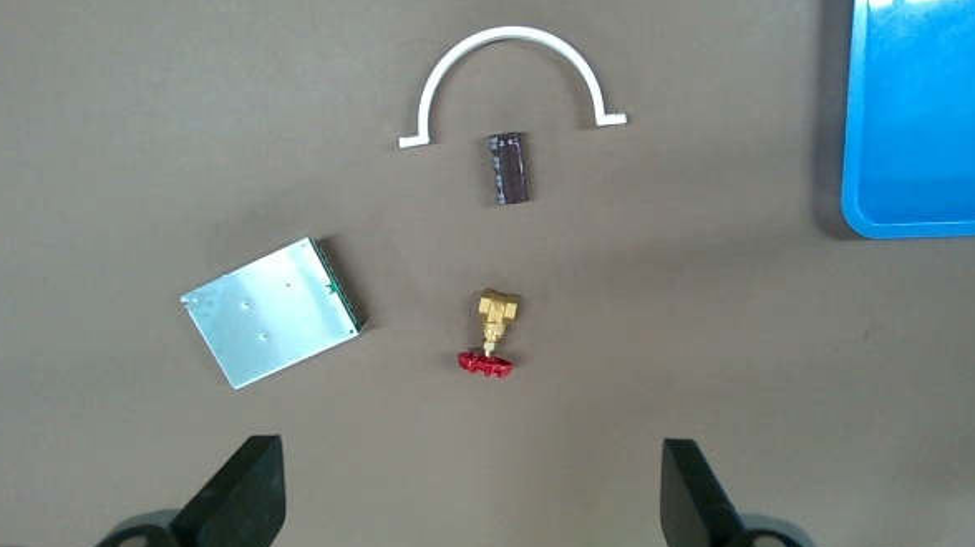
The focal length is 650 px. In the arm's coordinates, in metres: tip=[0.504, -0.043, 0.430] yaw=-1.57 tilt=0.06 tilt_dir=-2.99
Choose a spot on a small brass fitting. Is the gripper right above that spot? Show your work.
Small brass fitting: at (498, 307)
Where the gripper would land: (497, 227)
Gap right in the picture: about -0.001 m
Gap up in the picture: about -0.072 m
Picture right, in the arm's axes = (cos(yaw), sin(yaw)) = (cos(-1.57), sin(-1.57)) = (0.001, -1.000)
Picture up, in the arm's axes = (-sin(yaw), cos(yaw)) = (1.000, 0.001)
Move = gap right * picture right + gap up * picture up = -0.001 * (0.001, -1.000) + (-0.072) * (1.000, 0.001) = (-0.072, 0.001) m
Target = tip + move = (0.504, -0.043) + (-0.072, 0.001) = (0.432, -0.042) m
Length of the move = sqrt((-0.072)^2 + 0.001^2) = 0.072 m
Lined up (within 0.02 m)? 0.072 >= 0.02, so no
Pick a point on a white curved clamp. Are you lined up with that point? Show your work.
White curved clamp: at (498, 33)
Where the gripper would land: (497, 227)
Gap right in the picture: about 0.005 m
Gap up in the picture: about 0.169 m
Picture right, in the arm's axes = (cos(yaw), sin(yaw)) = (cos(-1.57), sin(-1.57)) = (0.001, -1.000)
Picture up, in the arm's axes = (-sin(yaw), cos(yaw)) = (1.000, 0.001)
Move = gap right * picture right + gap up * picture up = 0.005 * (0.001, -1.000) + 0.169 * (1.000, 0.001) = (0.169, -0.005) m
Target = tip + move = (0.504, -0.043) + (0.169, -0.005) = (0.673, -0.048) m
Length of the move = sqrt(0.169^2 + (-0.005)^2) = 0.169 m
Lined up (within 0.02 m)? 0.169 >= 0.02, so no
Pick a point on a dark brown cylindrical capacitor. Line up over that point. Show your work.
Dark brown cylindrical capacitor: at (509, 166)
Where the gripper would land: (497, 227)
Gap right in the picture: about 0.012 m
Gap up in the picture: about 0.057 m
Picture right, in the arm's axes = (cos(yaw), sin(yaw)) = (cos(-1.57), sin(-1.57)) = (0.001, -1.000)
Picture up, in the arm's axes = (-sin(yaw), cos(yaw)) = (1.000, 0.001)
Move = gap right * picture right + gap up * picture up = 0.012 * (0.001, -1.000) + 0.057 * (1.000, 0.001) = (0.057, -0.012) m
Target = tip + move = (0.504, -0.043) + (0.057, -0.012) = (0.561, -0.055) m
Length of the move = sqrt(0.057^2 + (-0.012)^2) = 0.058 m
Already lined up (within 0.02 m)? 0.058 >= 0.02, so no
